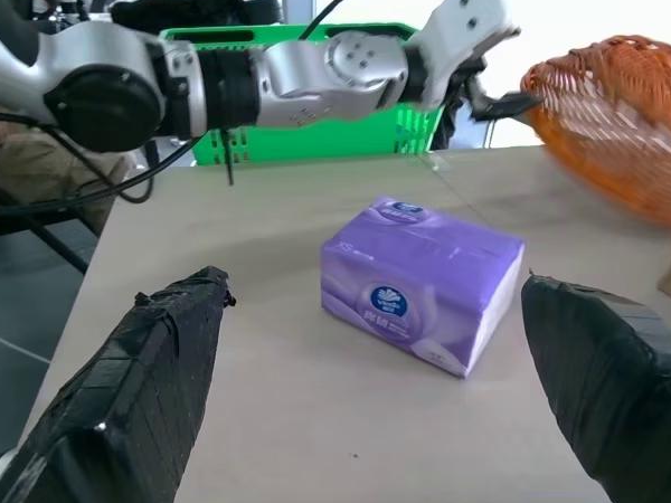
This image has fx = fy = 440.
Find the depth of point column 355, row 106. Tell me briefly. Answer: About 324mm from the camera.
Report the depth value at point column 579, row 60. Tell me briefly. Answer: Roughly 395mm.
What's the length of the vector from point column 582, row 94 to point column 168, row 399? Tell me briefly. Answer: 441mm or so.
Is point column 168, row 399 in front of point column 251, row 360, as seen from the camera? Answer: Yep
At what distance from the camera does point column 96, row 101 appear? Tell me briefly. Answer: That's 246mm.
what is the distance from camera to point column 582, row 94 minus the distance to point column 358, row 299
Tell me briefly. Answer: I'd say 103mm.
